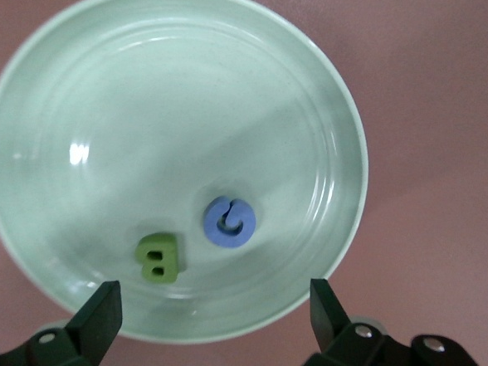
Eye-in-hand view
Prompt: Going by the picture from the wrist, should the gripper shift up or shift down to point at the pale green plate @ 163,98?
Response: That's a move up.

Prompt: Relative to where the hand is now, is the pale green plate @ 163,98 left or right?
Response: Going by the photo, left.

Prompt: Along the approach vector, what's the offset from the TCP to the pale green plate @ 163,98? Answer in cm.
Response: Around 2.1 centimetres forward.

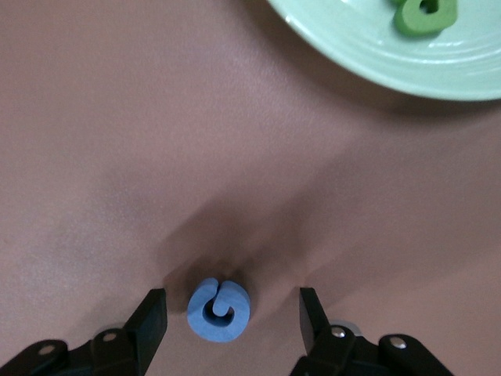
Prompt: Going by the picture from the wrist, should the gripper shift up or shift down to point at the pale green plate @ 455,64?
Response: That's a move up.

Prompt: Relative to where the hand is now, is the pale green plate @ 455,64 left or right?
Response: Going by the photo, right.

